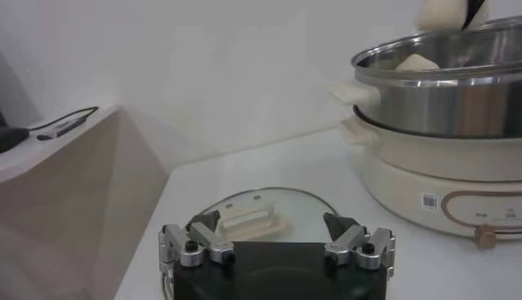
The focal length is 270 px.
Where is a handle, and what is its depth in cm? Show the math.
Position in the image: (354, 93)
Opposite edges: (329, 92), (379, 92)
Size in pixels = 379 - 329 = 50 px
Real size ≈ 6.8 cm
Depth = focal length · real size / size in pixels = 270 · 6.8 / 50 = 36.7 cm
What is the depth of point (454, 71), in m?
0.255
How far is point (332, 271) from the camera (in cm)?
13.9
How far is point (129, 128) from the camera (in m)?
0.685
